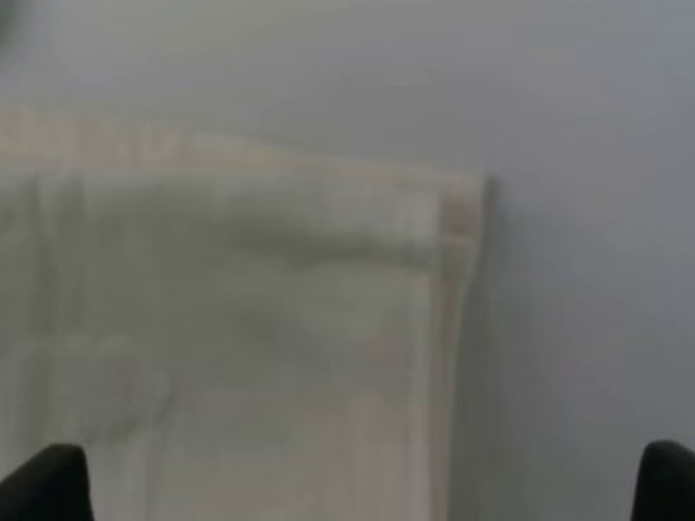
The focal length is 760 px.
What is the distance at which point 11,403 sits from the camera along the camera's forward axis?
0.702 feet

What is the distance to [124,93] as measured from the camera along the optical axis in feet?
0.707

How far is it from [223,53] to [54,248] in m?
0.072

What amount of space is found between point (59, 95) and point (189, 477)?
0.113 m

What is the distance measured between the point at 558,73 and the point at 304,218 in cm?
8.2

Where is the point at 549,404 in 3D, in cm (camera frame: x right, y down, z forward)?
(5.7, 4.1, 21.8)

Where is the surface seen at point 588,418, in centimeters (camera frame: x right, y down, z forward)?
(6.8, 4.5, 21.8)

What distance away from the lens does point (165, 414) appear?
8.44 inches

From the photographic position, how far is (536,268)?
218 millimetres

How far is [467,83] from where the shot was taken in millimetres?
217

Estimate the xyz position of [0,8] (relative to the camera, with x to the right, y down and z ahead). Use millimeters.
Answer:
(-96, -70, 215)

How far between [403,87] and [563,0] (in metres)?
0.050

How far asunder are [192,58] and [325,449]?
116 mm

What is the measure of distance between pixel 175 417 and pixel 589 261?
12.4 cm

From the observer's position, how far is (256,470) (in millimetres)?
214

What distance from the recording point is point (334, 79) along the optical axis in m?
0.217

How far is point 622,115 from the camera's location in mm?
218

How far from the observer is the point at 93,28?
0.215 m
